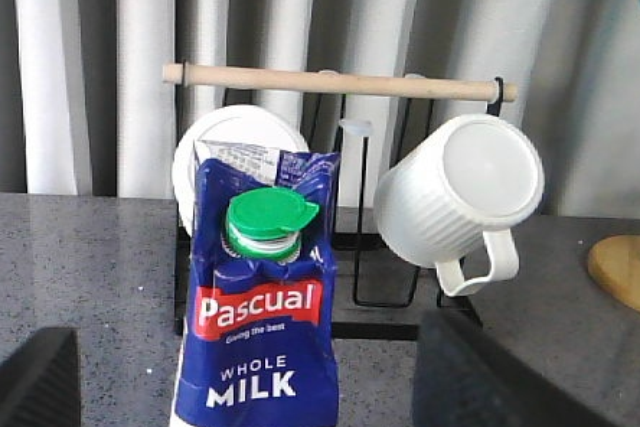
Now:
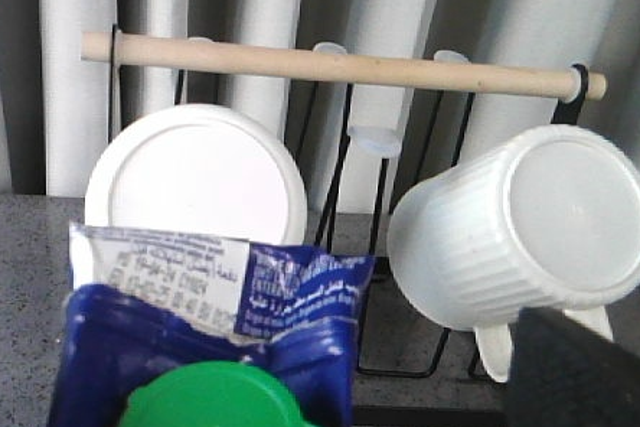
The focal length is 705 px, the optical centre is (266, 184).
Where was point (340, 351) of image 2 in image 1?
[323, 185]
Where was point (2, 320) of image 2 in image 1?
[100, 275]
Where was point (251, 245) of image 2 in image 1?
[280, 151]
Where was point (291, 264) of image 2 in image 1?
[300, 159]
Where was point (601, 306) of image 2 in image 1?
[507, 229]
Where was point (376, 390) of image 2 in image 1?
[370, 315]
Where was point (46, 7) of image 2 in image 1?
[124, 54]
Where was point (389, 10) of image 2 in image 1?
[374, 49]
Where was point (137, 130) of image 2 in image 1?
[204, 122]
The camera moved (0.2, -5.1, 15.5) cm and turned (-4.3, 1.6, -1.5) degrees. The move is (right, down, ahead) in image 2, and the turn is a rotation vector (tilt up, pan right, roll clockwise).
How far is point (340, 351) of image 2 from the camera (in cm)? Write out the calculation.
Match in image 1: (323, 185)
Lens distortion: small
Without the rotation = (323, 185) rotated by (4.3, -1.6, 1.5) degrees = (304, 133)
Parallax in y = 133 - 351 = -218 px
Pixels from centre = 133 - 184 = -51 px
Depth = (focal length * move down - pixels from centre * move ahead) / parallax = (705 * (-5.1) - (-51) * 15.5) / (-218) = (-3595.5 - (-790.5)) / (-218) = -2805 / (-218) = 12.9 cm
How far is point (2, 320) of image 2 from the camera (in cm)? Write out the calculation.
Match in image 1: (100, 275)
Lens distortion: small
Without the rotation = (100, 275) rotated by (4.3, -1.6, 1.5) degrees = (79, 217)
Parallax in y = 217 - 320 = -103 px
Pixels from centre = 217 - 184 = 33 px
Depth = (focal length * move down - pixels from centre * move ahead) / parallax = (705 * (-5.1) - 33 * 15.5) / (-103) = (-3595.5 - 511.5) / (-103) = -4107 / (-103) = 39.9 cm
